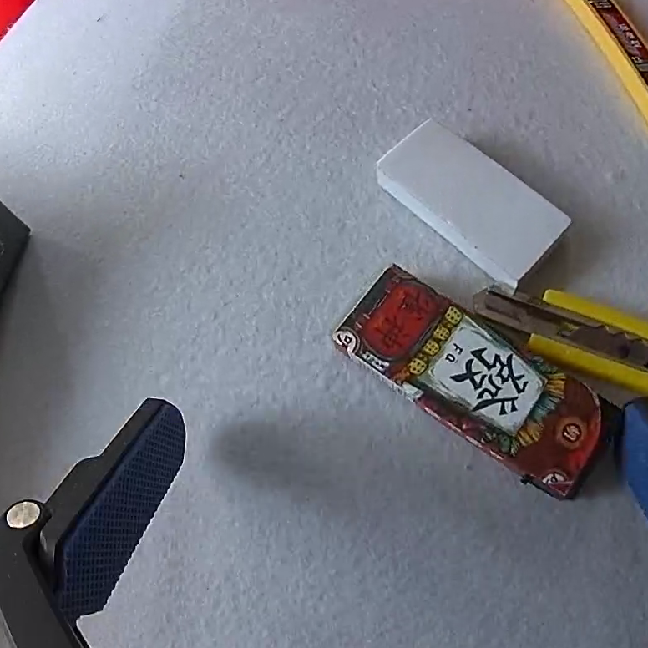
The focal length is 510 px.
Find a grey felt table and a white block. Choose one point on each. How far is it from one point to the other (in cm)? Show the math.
Grey felt table: pixel (245, 106), depth ≈ 16.1 cm
White block: pixel (474, 199), depth ≈ 12.8 cm
Offset across the image ≈ 7.9 cm
Depth offset = 16.1 - 12.8 = 3.3 cm
Total distance = sqrt(offset across the image^2 + depth offset^2) = sqrt(7.9^2 + 3.3^2) = 8.6 cm
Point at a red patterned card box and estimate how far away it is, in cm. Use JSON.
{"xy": [478, 382], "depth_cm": 10.7}
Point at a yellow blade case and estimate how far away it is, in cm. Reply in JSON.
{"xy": [620, 48], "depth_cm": 15.4}
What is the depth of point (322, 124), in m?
0.155
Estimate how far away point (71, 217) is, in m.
0.146
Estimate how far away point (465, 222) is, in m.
0.126
